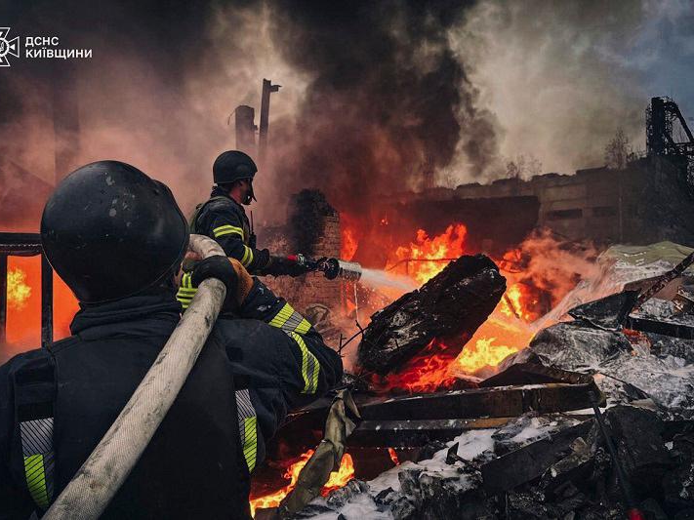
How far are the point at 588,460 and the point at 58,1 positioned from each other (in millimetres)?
15393

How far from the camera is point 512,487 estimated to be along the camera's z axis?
113 inches

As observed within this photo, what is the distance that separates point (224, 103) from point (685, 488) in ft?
53.9

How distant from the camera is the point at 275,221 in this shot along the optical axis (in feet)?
41.4

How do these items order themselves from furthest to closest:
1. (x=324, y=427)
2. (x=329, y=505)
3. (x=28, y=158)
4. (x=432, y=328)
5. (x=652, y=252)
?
(x=28, y=158) → (x=652, y=252) → (x=432, y=328) → (x=324, y=427) → (x=329, y=505)

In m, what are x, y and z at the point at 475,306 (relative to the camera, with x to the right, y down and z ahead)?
(1.37, 0.50, 4.74)

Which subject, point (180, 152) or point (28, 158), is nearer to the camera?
point (28, 158)

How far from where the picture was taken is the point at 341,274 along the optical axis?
17.5 feet

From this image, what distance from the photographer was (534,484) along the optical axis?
2.95 metres

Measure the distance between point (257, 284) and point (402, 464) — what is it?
7.22 feet

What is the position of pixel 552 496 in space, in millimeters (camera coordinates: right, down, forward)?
(1328, 1525, 2881)

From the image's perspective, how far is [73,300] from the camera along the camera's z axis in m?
11.7

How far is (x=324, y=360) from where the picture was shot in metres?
1.56

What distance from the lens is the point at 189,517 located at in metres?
1.09

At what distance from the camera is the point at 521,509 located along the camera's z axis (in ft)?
8.93

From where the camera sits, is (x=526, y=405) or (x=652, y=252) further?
(x=652, y=252)

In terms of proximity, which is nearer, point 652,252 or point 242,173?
point 242,173

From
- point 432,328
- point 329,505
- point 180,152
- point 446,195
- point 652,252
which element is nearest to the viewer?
point 329,505

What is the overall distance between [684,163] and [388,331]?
63.2ft

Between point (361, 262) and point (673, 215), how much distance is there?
12079 millimetres

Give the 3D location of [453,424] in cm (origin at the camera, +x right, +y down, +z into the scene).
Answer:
(87, 136, 366)

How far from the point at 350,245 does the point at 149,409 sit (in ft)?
45.1

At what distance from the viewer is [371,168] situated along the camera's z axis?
16047 mm
